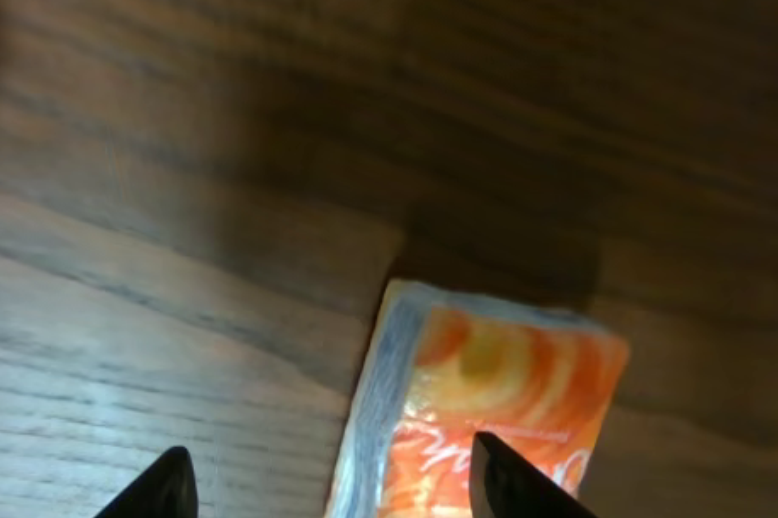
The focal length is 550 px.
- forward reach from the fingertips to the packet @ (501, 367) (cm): 3
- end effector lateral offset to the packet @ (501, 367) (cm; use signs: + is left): -4
